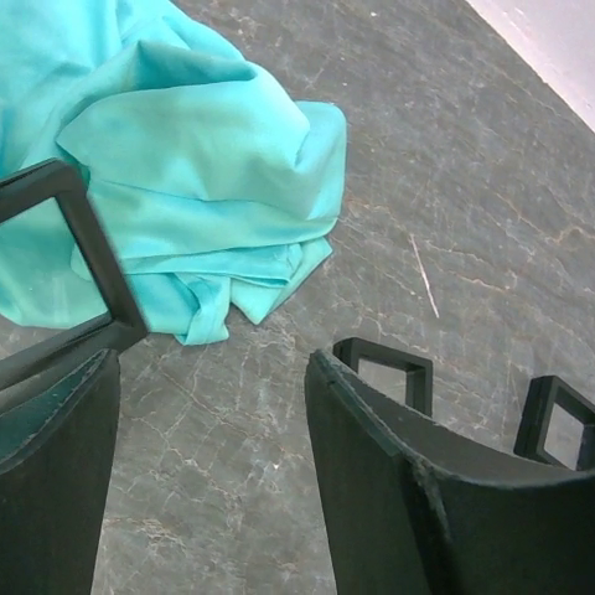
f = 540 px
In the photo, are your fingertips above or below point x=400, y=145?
Below
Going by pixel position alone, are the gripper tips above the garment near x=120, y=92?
No
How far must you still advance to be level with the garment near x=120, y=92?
Approximately 19.3 centimetres
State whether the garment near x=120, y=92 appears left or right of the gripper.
Left
